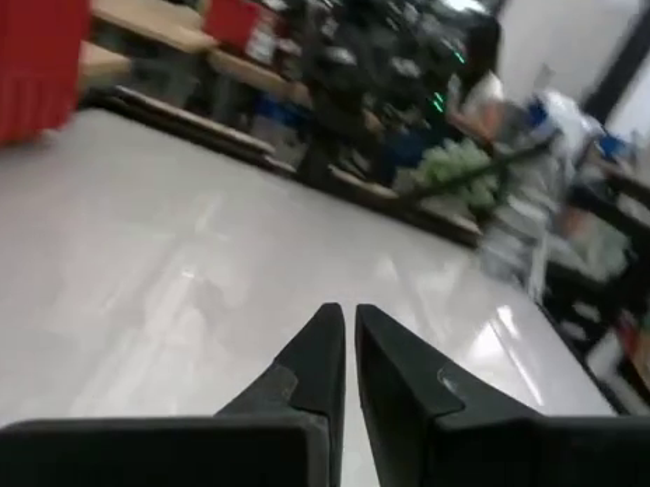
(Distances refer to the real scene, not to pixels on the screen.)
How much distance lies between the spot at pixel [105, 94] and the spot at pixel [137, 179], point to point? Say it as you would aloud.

Twelve inches.

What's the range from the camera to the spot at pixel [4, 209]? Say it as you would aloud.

Fifteen inches.

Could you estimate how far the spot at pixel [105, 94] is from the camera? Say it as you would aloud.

Thirty inches.

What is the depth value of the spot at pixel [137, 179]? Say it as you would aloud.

Twenty-one inches.

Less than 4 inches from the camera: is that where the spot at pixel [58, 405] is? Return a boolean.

False

